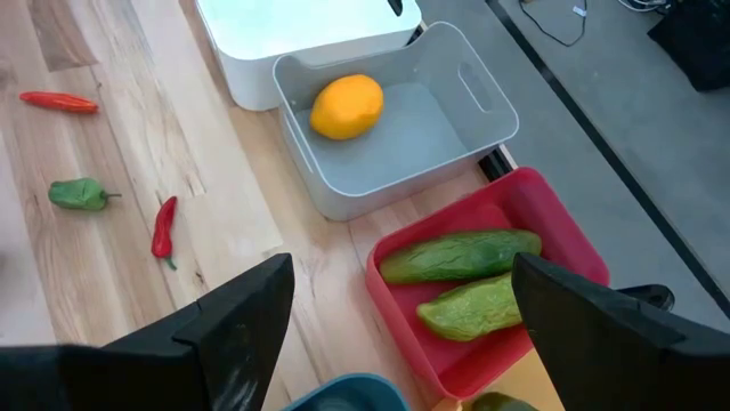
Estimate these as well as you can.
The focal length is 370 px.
end effector tip to the grey bin at (x=399, y=114) distance:
322 mm.
